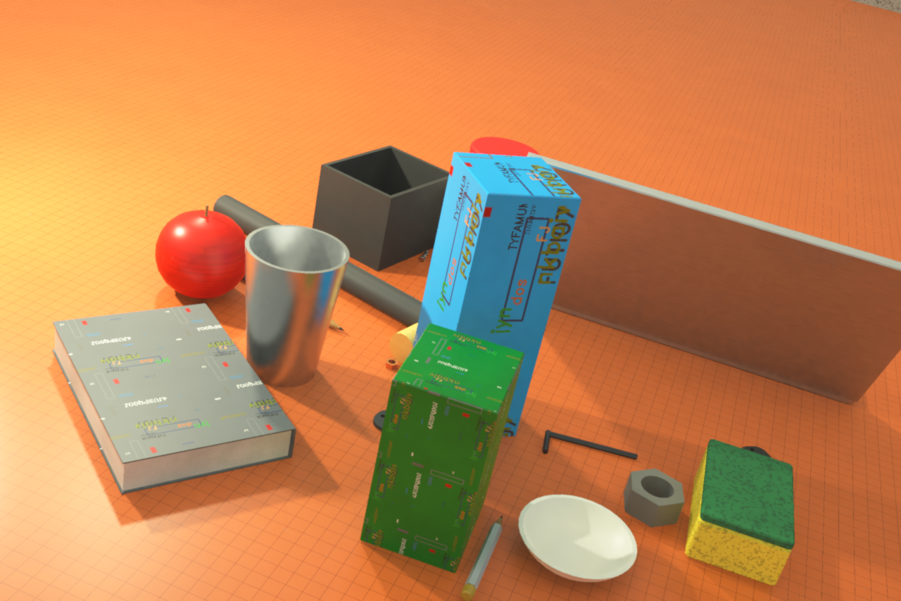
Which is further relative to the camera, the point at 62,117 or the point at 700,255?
the point at 62,117

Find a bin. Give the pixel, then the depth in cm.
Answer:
(379,214), 96.9 cm

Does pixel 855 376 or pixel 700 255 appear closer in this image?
pixel 700 255

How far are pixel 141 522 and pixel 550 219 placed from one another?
0.332 m

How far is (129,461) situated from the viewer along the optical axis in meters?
0.643

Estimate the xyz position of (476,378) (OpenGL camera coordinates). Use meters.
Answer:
(0.016, -0.047, -0.617)

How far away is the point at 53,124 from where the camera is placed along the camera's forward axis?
114.9cm

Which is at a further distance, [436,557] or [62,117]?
[62,117]

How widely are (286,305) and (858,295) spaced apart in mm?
449

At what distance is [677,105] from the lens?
1743 mm

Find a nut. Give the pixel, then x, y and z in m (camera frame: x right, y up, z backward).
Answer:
(391, 364), at (-0.049, -0.053, -0.841)

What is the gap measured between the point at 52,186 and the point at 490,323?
20.90 inches

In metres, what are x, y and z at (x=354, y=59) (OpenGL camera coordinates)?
(-0.152, 0.382, -1.607)

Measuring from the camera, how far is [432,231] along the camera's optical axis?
3.432 feet

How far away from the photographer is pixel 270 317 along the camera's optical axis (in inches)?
29.68

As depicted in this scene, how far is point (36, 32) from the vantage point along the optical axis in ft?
4.652

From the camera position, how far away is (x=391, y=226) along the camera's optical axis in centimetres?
97.5

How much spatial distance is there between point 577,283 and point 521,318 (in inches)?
8.70

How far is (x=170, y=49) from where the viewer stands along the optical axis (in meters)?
1.469
